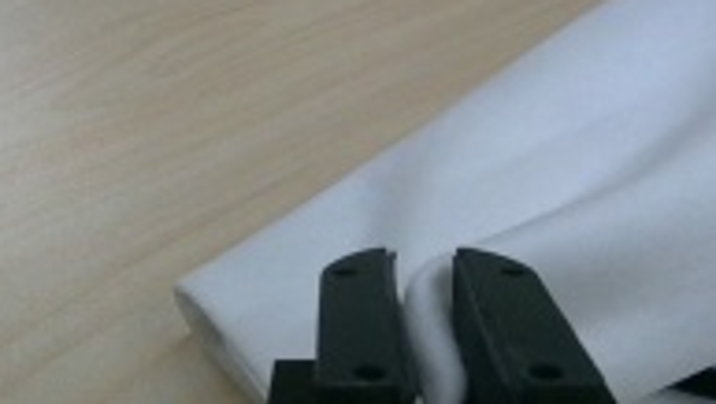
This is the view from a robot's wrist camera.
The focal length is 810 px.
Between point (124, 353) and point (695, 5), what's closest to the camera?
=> point (124, 353)
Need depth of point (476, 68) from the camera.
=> 21.7 cm
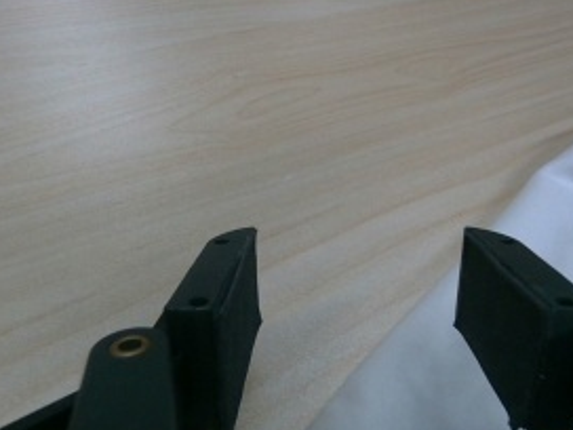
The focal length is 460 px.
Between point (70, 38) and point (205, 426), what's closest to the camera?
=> point (205, 426)
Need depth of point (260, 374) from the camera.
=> 12.3 cm
